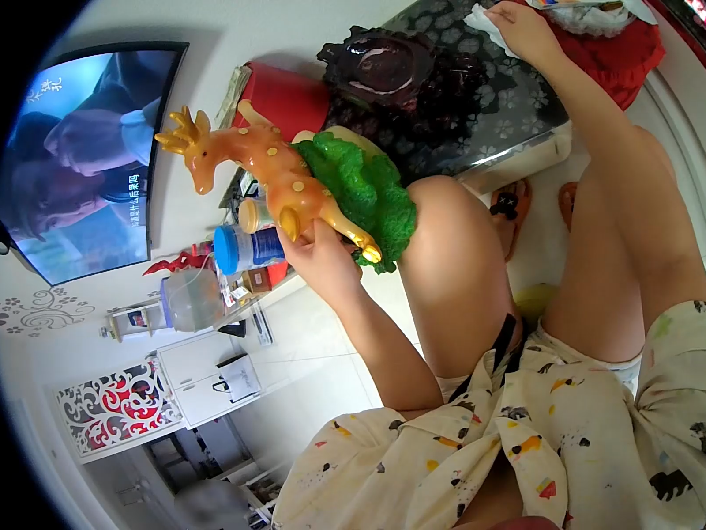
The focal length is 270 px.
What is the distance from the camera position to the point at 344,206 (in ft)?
0.951

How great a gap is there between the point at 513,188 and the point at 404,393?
0.602 m

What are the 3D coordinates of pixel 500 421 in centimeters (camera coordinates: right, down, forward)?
(13.3, 14.8, 19.5)

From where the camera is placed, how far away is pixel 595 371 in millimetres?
179

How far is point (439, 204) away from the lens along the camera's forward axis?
0.309 metres

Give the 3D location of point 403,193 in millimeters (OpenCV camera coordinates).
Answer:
(56, -82, 299)

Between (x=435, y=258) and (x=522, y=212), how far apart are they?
1.515 feet

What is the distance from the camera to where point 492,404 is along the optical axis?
26.8 cm

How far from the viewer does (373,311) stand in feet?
0.997

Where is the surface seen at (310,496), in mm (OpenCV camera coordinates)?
(-56, 229, 197)

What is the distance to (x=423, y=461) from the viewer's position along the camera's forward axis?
0.203 meters

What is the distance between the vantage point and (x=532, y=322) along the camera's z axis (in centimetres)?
42.4

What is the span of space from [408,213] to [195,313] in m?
1.279

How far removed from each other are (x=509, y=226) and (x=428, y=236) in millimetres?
441

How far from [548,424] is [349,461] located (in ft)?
0.673

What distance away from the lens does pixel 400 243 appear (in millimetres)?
324

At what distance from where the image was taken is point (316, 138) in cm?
27.5
